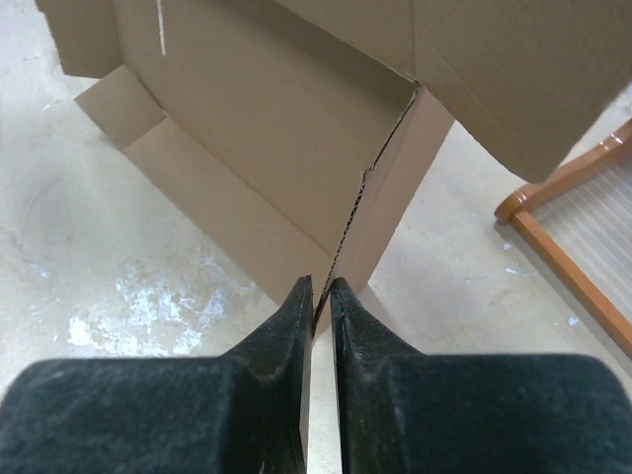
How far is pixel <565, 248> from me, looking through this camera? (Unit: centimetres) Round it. 31 cm
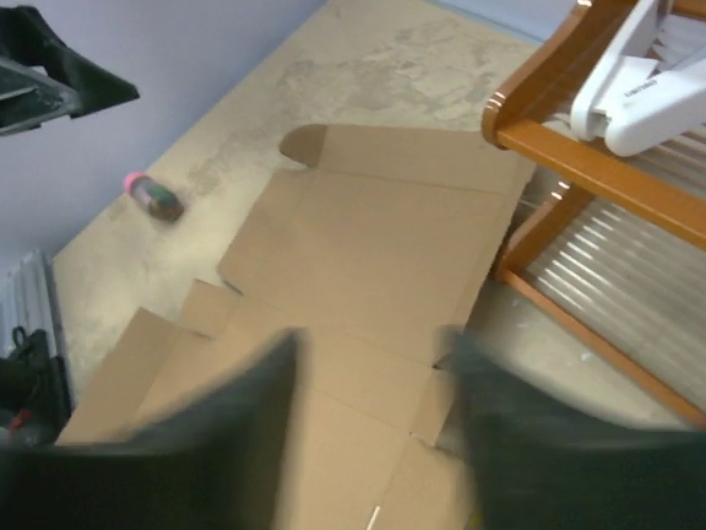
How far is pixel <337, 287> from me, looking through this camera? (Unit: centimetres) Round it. 51 cm
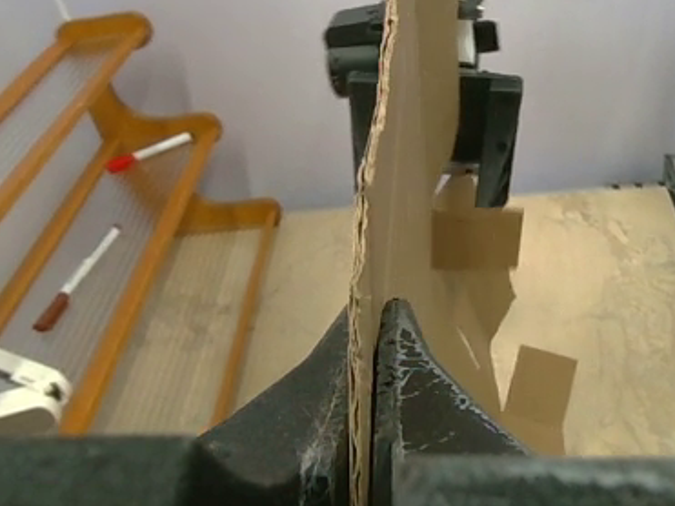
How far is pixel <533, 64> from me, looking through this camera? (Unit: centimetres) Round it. 84 cm
